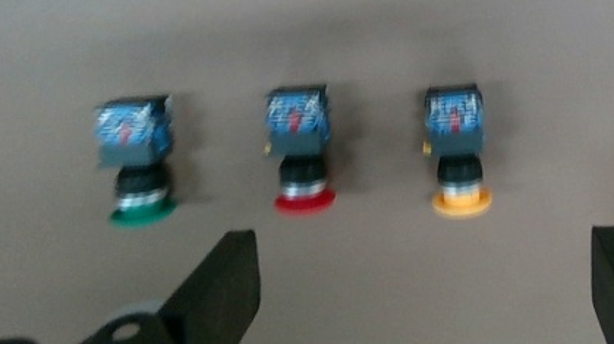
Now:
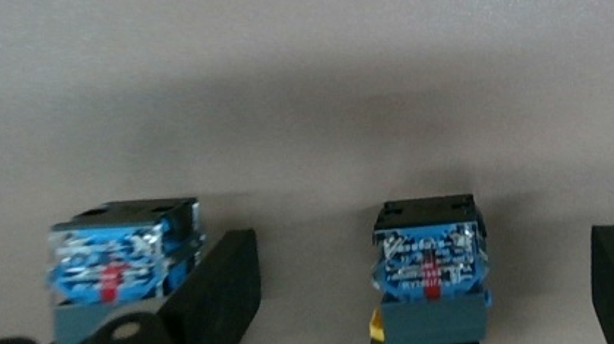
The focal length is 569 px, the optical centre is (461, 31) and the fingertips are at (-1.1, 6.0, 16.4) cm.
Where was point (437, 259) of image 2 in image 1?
[457, 112]
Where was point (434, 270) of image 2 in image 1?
[456, 117]
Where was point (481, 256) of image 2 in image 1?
[480, 112]
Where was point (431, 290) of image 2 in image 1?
[454, 128]
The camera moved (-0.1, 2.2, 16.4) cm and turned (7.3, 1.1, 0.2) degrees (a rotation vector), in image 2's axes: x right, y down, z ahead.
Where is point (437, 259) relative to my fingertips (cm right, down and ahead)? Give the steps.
Match in image 1: (457, 112)
Lens distortion: small
Without the rotation = (457, 112) rotated by (-7.3, -1.1, -0.2) degrees = (446, 188)
Disparity in y = 188 - 259 = -71 px
Pixels from centre = 188 - 31 = 157 px
Depth = (focal length * move down - pixels from centre * move ahead) / disparity = (569 * 2.2 - 157 * 16.4) / (-71) = (1251.8 - 2574.8) / (-71) = -1323 / (-71) = 18.6 cm
Right of the camera = (x - centre x) * depth / focal length = (437 - 461) * 18.6 / 569 = -0.8 cm
Down from the camera = (y - centre y) * depth / focal length = (259 - 31) * 18.6 / 569 = 7.5 cm
Offset = (right, down, depth) - fingertips = (-0.8, 7.5, 18.6) - (-1.1, 6.0, 16.4) = (0.3, 1.5, 2.2) cm
Would closing now pinch that exact spot? no
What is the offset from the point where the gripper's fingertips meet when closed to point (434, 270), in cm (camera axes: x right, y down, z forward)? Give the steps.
Match in image 1: (456, 117)
Lens distortion: small
Without the rotation = (456, 117) rotated by (-7.3, -1.1, -0.2) degrees = (445, 193)
Disparity in y = 193 - 270 = -77 px
Pixels from centre = 193 - 31 = 162 px
Depth = (focal length * move down - pixels from centre * move ahead) / disparity = (569 * 2.2 - 162 * 16.4) / (-77) = (1251.8 - 2656.8) / (-77) = -1405 / (-77) = 18.2 cm
Right of the camera = (x - centre x) * depth / focal length = (434 - 461) * 18.2 / 569 = -0.9 cm
Down from the camera = (y - centre y) * depth / focal length = (270 - 31) * 18.2 / 569 = 7.6 cm
Offset = (right, down, depth) - fingertips = (-0.9, 7.6, 18.2) - (-1.1, 6.0, 16.4) = (0.2, 1.6, 1.8) cm
Would closing now pinch that exact spot? no
